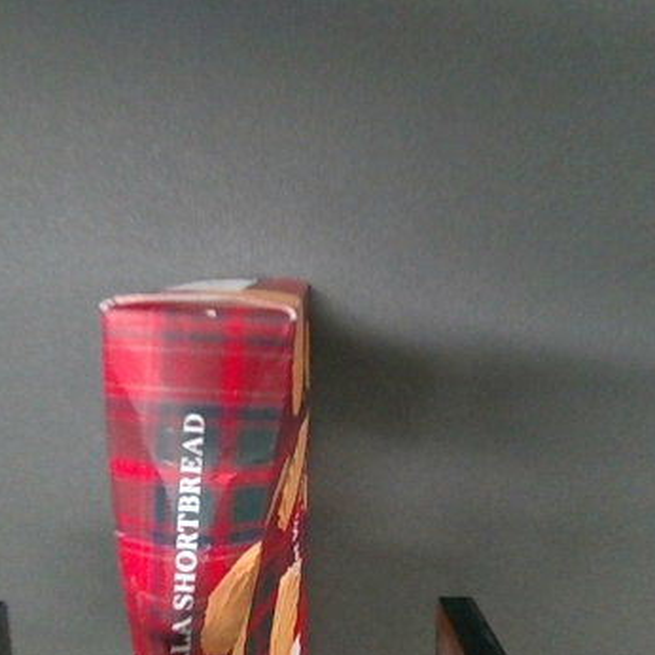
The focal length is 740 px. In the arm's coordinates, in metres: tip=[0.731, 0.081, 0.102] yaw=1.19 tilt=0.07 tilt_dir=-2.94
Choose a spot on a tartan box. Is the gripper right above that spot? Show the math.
Tartan box: at (211, 532)
Spot straight below the gripper: (217, 606)
Gap right in the picture ≈ 0.000 m
Gap up in the picture ≈ 0.022 m
Picture right, in the arm's axes = (cos(yaw), sin(yaw)) = (cos(1.19), sin(1.19)) = (0.372, 0.928)
Picture up, in the arm's axes = (-sin(yaw), cos(yaw)) = (-0.928, 0.372)
Move = gap right · picture right + gap up · picture up = 0.000 · (0.372, 0.928) + 0.022 · (-0.928, 0.372) = (-0.020, 0.008) m
Target = tip + move = (0.731, 0.081) + (-0.020, 0.008) = (0.711, 0.089) m
Length of the move = √((-0.020)² + 0.008²) = 0.022 m
Lined up (within 0.02 m)? 0.022 ≥ 0.02, so no
